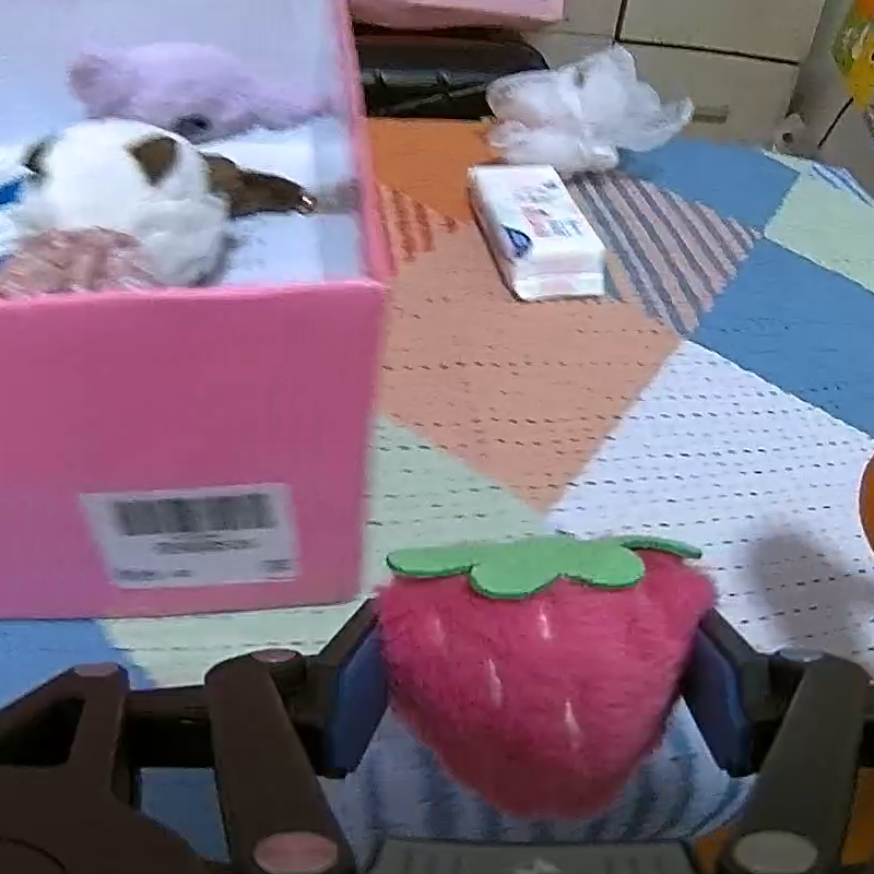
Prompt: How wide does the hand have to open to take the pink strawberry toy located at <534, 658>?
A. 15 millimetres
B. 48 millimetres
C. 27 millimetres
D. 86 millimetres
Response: B

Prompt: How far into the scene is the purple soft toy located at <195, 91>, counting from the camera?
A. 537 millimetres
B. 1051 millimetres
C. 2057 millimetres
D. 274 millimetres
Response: D

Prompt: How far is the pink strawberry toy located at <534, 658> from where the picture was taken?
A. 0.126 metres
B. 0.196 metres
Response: A

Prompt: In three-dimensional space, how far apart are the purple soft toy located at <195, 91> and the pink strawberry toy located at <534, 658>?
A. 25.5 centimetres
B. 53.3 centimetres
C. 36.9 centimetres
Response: A

